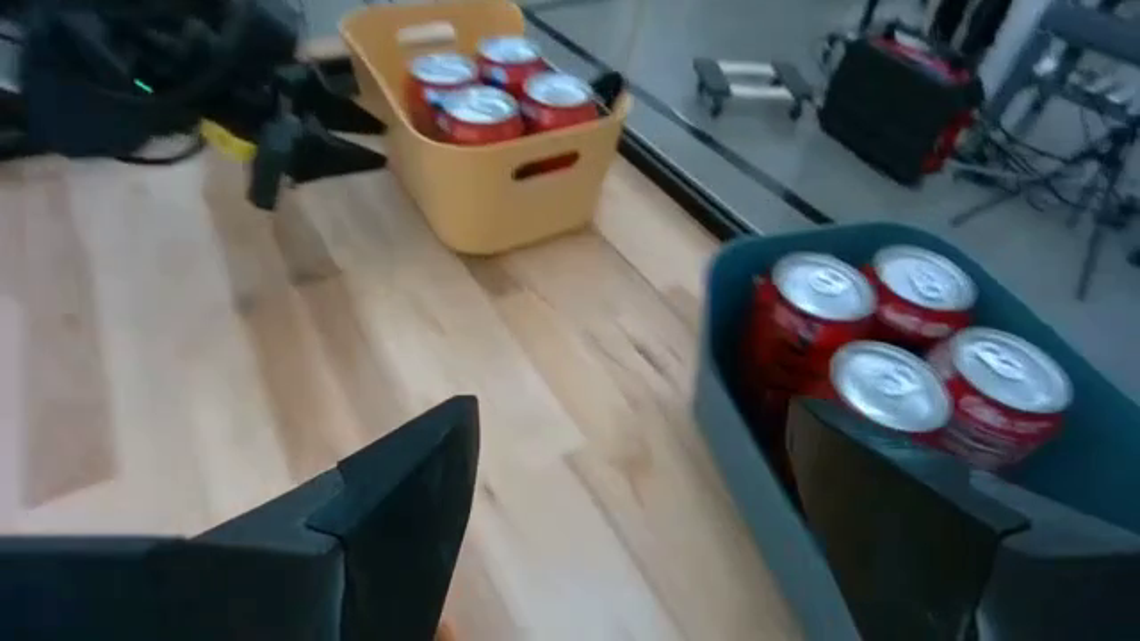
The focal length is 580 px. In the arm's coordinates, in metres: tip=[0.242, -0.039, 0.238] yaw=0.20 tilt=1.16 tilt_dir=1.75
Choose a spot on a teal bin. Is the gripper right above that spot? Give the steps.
Teal bin: pixel (1058, 513)
Where the gripper would land: below the image
Gap right in the image ≈ 0.042 m
Gap up in the image ≈ -0.034 m, after correcting for the viewing angle (in raw pixels, the point is above the landing spot)
Image right, in the arm's axes = (cos(yaw), sin(yaw)) = (cos(0.20), sin(0.20)) = (0.980, 0.199)
Image up, in the arm's axes = (-sin(yaw), cos(yaw)) = (-0.199, 0.980)
Move = gap right * image right + gap up * image up = 0.042 * (0.980, 0.199) + (-0.034) * (-0.199, 0.980) = (0.048, -0.025) m
Target = tip + move = (0.242, -0.039) + (0.048, -0.025) = (0.290, -0.064) m
Length of the move = sqrt(0.048^2 + (-0.025)^2) = 0.054 m
Lined up (within 0.02 m)? 0.054 >= 0.02, so no
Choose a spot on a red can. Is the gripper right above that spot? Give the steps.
Red can: pixel (923, 287)
Where the gripper would land: below the image
Gap right in the image ≈ 0.194 m
Gap up in the image ≈ 0.186 m
Image right, in the arm's axes = (cos(yaw), sin(yaw)) = (cos(0.20), sin(0.20)) = (0.980, 0.199)
Image up, in the arm's axes = (-sin(yaw), cos(yaw)) = (-0.199, 0.980)
Move = gap right * image right + gap up * image up = 0.194 * (0.980, 0.199) + 0.186 * (-0.199, 0.980) = (0.153, 0.221) m
Target = tip + move = (0.242, -0.039) + (0.153, 0.221) = (0.395, 0.182) m
Length of the move = sqrt(0.153^2 + 0.221^2) = 0.269 m
Lined up (within 0.02 m)? 0.269 >= 0.02, so no
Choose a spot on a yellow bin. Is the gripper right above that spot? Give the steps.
Yellow bin: pixel (492, 212)
Where the gripper would land: below the image
Gap right in the image ≈ -0.072 m
Gap up in the image ≈ 0.330 m
Image right, in the arm's axes = (cos(yaw), sin(yaw)) = (cos(0.20), sin(0.20)) = (0.980, 0.199)
Image up, in the arm's axes = (-sin(yaw), cos(yaw)) = (-0.199, 0.980)
Move = gap right * image right + gap up * image up = -0.072 * (0.980, 0.199) + 0.330 * (-0.199, 0.980) = (-0.136, 0.309) m
Target = tip + move = (0.242, -0.039) + (-0.136, 0.309) = (0.106, 0.270) m
Length of the move = sqrt((-0.136)^2 + 0.309^2) = 0.338 m
Lined up (within 0.02 m)? 0.338 >= 0.02, so no
